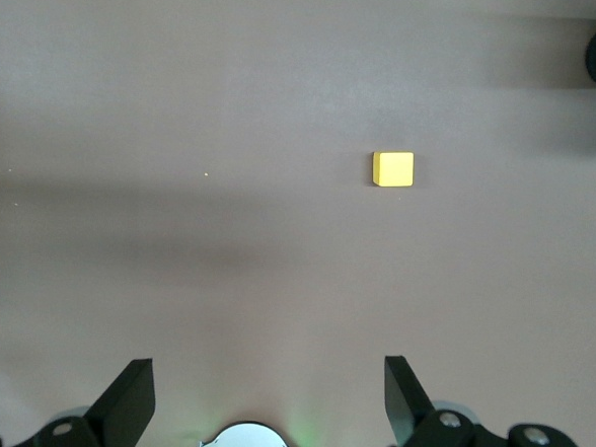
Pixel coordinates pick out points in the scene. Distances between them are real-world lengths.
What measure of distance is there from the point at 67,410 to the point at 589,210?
0.985 metres

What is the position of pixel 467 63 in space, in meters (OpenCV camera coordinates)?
(0.259, -0.245, 0.595)

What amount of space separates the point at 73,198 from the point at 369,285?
51.1 cm

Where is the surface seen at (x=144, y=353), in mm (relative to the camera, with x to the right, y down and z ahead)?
(-274, 232, 696)

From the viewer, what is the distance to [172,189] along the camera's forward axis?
0.631m

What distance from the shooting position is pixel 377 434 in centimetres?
73.8

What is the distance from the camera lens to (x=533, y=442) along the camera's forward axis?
0.309 feet

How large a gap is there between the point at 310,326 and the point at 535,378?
16.75 inches

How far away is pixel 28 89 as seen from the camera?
23.40 inches

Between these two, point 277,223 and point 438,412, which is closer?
point 438,412

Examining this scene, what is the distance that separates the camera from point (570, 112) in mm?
612

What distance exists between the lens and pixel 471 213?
64.6 cm

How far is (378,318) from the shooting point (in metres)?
0.685

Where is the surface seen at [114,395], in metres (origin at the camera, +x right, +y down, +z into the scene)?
(-0.057, 0.054, 0.121)

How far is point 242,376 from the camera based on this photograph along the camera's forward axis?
708mm

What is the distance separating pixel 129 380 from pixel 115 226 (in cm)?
57.2

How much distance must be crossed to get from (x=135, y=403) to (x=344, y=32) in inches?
22.93

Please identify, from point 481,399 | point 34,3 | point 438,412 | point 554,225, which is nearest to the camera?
point 438,412

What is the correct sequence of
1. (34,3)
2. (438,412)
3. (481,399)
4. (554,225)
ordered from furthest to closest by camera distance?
(481,399) → (554,225) → (34,3) → (438,412)

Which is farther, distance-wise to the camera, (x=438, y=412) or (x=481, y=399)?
(x=481, y=399)

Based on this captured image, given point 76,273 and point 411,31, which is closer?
point 411,31

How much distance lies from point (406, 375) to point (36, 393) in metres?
0.819

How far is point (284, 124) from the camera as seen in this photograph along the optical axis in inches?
24.07
